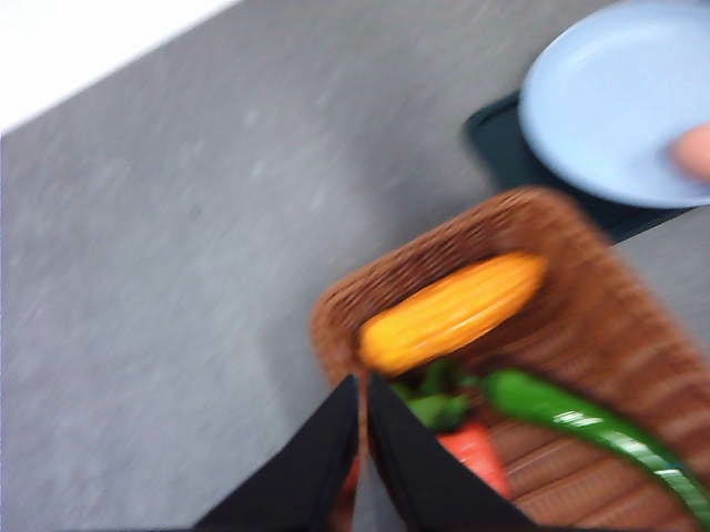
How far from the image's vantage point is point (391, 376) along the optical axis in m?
0.342

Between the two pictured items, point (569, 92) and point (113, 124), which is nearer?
point (569, 92)

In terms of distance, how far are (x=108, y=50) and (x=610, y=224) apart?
61.1 centimetres

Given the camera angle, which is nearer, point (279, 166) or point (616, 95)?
point (616, 95)

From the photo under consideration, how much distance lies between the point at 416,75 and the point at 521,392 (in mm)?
337

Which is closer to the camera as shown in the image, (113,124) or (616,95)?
(616,95)

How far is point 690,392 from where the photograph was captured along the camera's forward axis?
282 mm

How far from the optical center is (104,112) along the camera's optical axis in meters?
0.626

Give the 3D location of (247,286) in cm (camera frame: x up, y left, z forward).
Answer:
(-1.9, 11.1, 46.0)

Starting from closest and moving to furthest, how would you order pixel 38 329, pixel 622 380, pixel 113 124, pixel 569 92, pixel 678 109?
1. pixel 622 380
2. pixel 678 109
3. pixel 569 92
4. pixel 38 329
5. pixel 113 124

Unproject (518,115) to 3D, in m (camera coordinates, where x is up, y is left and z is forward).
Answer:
(0.133, -0.133, 0.451)

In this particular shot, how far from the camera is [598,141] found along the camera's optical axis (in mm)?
414

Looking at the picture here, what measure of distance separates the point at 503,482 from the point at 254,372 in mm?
212

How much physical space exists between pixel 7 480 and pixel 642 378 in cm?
52.1

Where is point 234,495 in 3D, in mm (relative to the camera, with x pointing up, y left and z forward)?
(-34, 20, 75)

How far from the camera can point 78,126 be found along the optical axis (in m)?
0.629

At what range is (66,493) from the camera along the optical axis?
1.390 feet

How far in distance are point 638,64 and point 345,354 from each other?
0.352m

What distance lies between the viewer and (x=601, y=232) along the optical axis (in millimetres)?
384

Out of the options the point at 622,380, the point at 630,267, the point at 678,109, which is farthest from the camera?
the point at 678,109

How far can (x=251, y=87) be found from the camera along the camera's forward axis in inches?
22.44

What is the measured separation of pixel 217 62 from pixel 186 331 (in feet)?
1.105

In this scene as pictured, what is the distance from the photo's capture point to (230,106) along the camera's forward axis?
566mm
